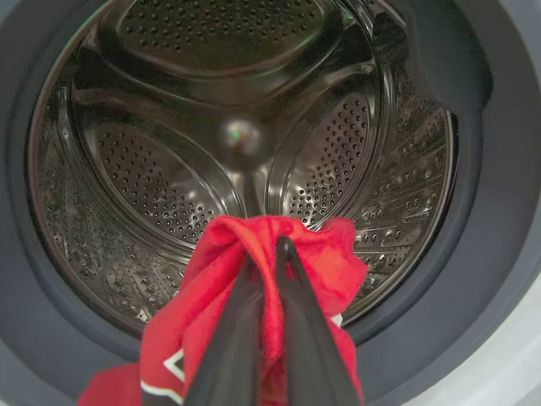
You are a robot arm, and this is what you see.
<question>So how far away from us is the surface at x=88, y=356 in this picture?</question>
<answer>The surface at x=88, y=356 is at a depth of 0.176 metres.</answer>
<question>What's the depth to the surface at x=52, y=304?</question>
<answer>From the look of it, the surface at x=52, y=304 is 0.172 metres from the camera.</answer>
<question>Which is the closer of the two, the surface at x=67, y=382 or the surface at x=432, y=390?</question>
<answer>From the camera's viewpoint, the closer of the surface at x=67, y=382 and the surface at x=432, y=390 is the surface at x=67, y=382.</answer>
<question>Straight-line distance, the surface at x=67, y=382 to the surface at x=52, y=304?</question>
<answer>The actual distance between the surface at x=67, y=382 and the surface at x=52, y=304 is close to 0.048 metres.</answer>
